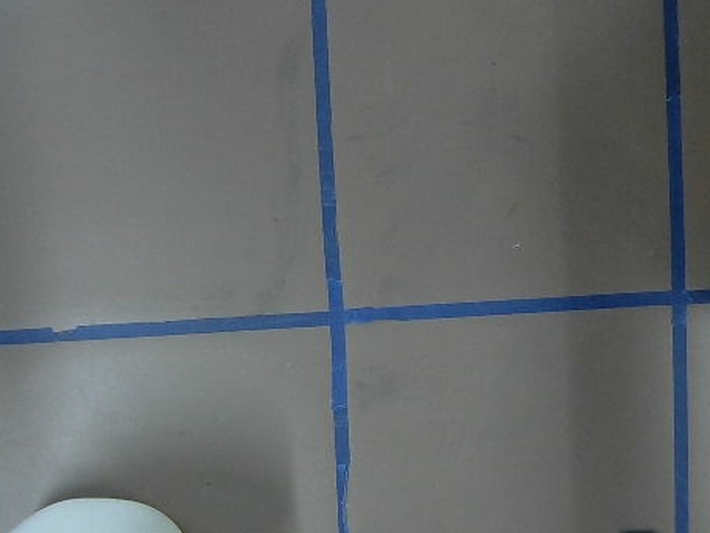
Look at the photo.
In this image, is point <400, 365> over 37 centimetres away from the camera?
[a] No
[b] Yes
[b] Yes
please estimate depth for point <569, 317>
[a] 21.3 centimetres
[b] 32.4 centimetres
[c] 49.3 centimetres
[c] 49.3 centimetres
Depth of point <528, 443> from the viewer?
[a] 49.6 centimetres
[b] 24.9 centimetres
[a] 49.6 centimetres
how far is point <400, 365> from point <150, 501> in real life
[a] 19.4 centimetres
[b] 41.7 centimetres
[a] 19.4 centimetres
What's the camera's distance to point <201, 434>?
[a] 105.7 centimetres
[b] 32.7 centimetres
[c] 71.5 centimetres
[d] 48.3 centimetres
[d] 48.3 centimetres
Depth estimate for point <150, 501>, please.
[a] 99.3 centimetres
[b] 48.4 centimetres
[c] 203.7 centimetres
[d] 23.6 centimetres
[b] 48.4 centimetres
